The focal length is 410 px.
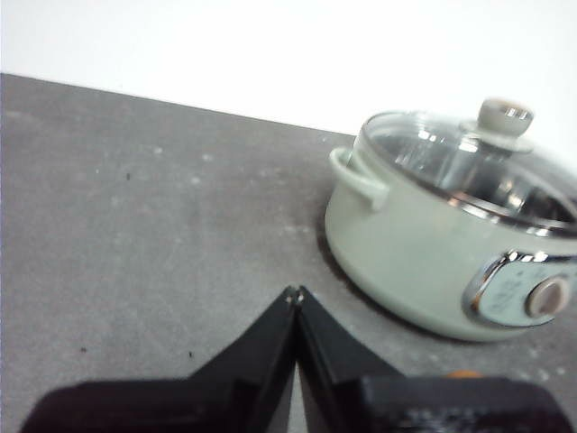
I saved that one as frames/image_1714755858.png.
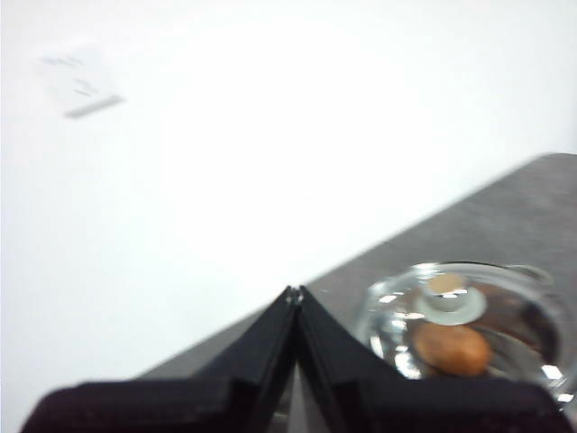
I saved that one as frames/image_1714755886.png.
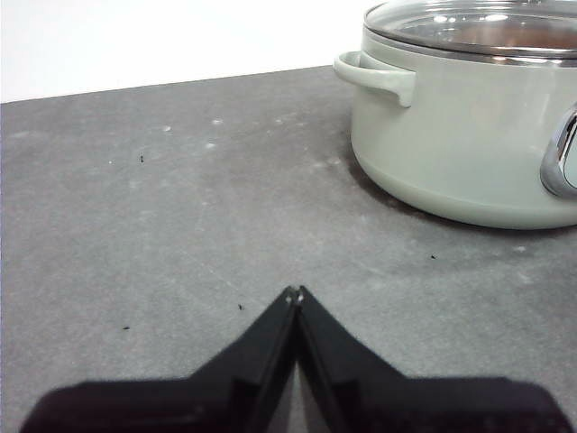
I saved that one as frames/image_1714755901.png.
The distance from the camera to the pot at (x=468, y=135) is 28.1 centimetres.
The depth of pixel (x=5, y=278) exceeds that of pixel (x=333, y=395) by 23.2 centimetres.
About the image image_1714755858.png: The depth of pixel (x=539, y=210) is 43.9 centimetres.
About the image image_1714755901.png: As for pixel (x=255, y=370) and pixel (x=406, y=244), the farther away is pixel (x=406, y=244).
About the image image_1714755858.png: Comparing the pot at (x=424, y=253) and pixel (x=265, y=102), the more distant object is pixel (x=265, y=102).
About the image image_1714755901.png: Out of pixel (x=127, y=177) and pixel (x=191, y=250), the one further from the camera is pixel (x=127, y=177).
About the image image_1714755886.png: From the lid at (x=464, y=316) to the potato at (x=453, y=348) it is 8.0 centimetres.
